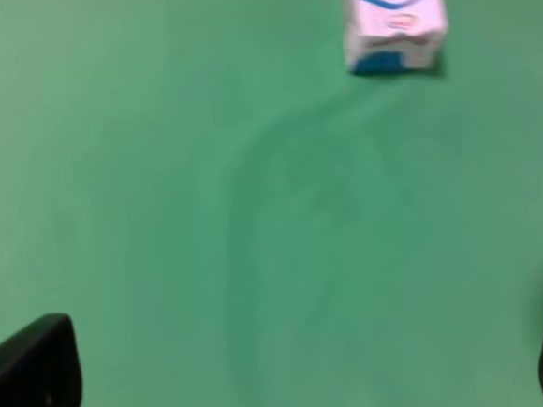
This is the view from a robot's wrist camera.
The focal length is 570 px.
Say whether point (390, 109) is located less than 30 cm from the camera that shot this. Answer yes or no. Answer: No.
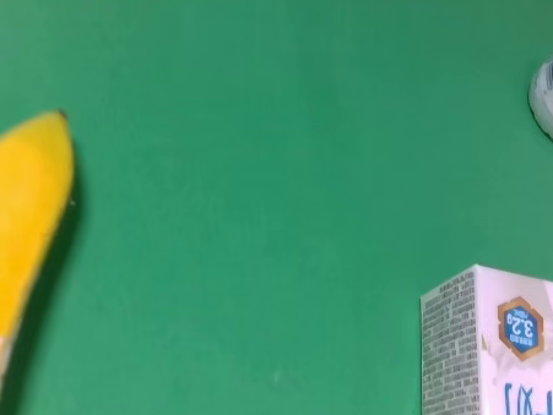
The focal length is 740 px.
Say whether point (380, 131) is located less than 50 cm from the camera that shot this. Answer yes or no. Answer: Yes.
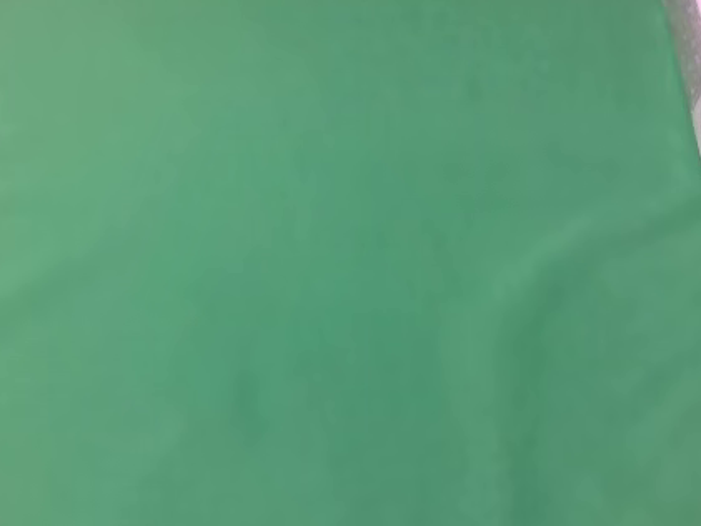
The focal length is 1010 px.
Say whether point (252, 228) is located less than 18 cm from the camera that shot this. Answer yes or no. Answer: No.
